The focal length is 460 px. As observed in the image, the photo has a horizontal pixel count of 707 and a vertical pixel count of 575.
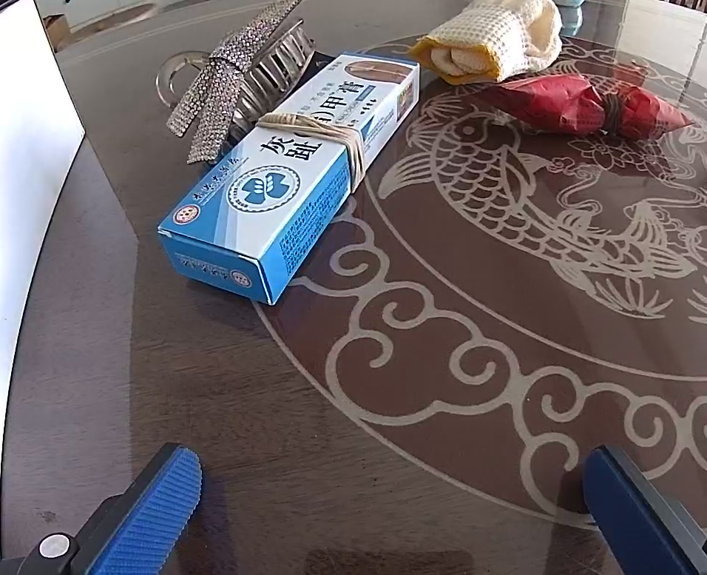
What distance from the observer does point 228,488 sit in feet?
0.364

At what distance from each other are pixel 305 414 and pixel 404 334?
39 millimetres

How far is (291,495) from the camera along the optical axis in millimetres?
109

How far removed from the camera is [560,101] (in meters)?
0.177

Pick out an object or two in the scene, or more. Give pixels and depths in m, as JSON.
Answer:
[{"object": "table", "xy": [401, 508], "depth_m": 0.105}]

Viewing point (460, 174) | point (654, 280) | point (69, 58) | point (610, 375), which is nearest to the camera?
point (610, 375)

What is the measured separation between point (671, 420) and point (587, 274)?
6.0cm

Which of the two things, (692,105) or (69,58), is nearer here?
(692,105)

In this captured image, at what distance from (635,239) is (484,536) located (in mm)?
129

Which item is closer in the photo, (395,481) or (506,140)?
(395,481)

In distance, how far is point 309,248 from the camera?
0.153 m

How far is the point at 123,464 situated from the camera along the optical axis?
0.379ft

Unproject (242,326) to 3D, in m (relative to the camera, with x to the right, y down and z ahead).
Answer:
(-0.036, 0.012, 0.143)

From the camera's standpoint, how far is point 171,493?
0.311ft

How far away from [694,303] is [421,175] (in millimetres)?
121

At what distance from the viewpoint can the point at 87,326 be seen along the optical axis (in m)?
0.148

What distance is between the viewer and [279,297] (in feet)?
0.487

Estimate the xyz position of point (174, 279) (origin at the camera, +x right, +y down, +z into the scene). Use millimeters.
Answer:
(-66, -4, 158)
